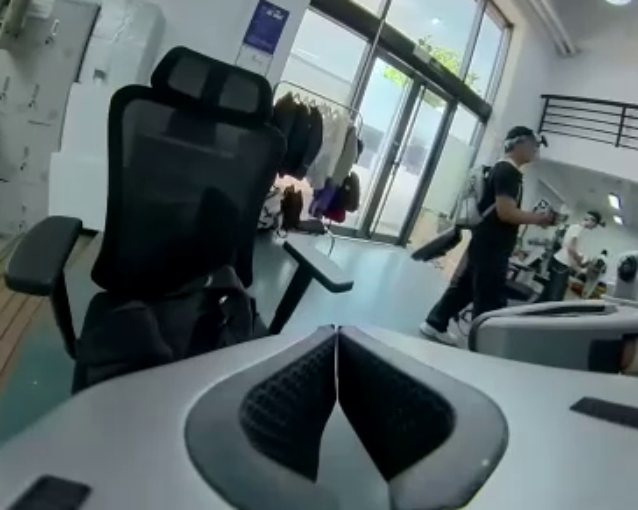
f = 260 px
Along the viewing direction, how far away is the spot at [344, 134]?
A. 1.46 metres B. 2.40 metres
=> B. 2.40 metres
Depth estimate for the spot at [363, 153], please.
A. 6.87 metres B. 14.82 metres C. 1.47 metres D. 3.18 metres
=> D. 3.18 metres
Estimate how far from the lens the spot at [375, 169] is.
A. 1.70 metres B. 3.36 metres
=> B. 3.36 metres
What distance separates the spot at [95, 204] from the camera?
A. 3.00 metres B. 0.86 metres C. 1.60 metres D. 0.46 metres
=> C. 1.60 metres
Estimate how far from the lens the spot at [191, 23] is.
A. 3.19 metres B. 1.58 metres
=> B. 1.58 metres
